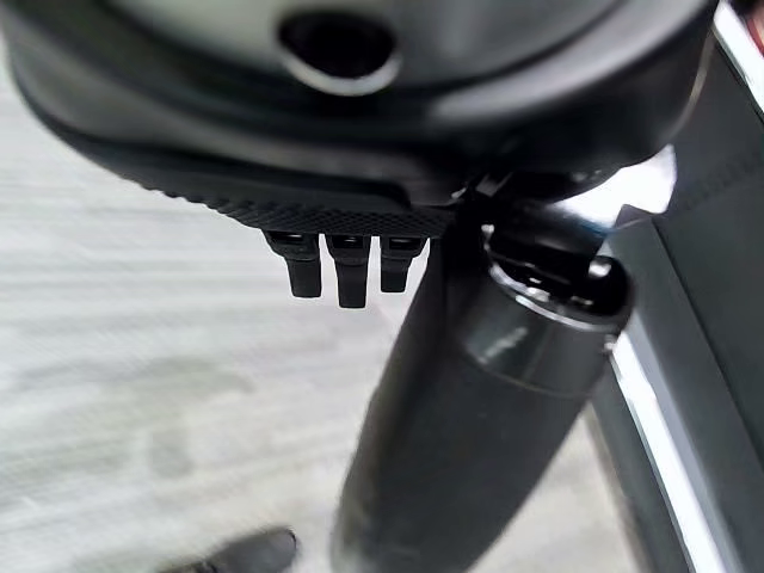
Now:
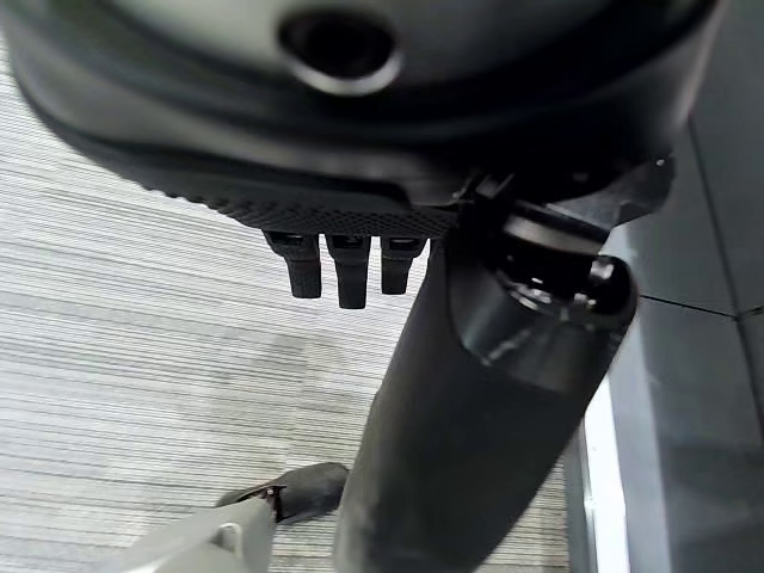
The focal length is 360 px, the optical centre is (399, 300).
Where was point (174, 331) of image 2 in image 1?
[270, 307]
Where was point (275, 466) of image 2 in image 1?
hidden
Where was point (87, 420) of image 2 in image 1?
[232, 394]
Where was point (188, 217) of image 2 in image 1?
hidden
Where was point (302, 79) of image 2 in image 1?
on the gripper
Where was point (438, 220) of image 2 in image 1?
on the gripper
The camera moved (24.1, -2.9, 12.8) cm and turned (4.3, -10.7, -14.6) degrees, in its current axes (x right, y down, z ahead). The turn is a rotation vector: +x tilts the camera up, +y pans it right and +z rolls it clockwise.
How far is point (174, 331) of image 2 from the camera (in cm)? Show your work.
Match in image 1: (270, 307)
Lens distortion: small
Without the rotation = (270, 307) rotated by (-4.3, 10.7, 14.6) degrees = (340, 310)
Parallax in x = 340 − 174 = 166 px
Pixels from centre = 340 − 399 = -59 px
Depth = (focal length × move right − pixels from centre × move ahead) ÷ parallax = (360 × 24.1 − (-59) × 12.8) ÷ 166 = (8676 − (-755.2)) ÷ 166 = 9431.2 ÷ 166 = 56.8 cm
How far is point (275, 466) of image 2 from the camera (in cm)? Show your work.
Match in image 1: hidden, so can't triangulate
Depth by eye ≈ 54.1 cm
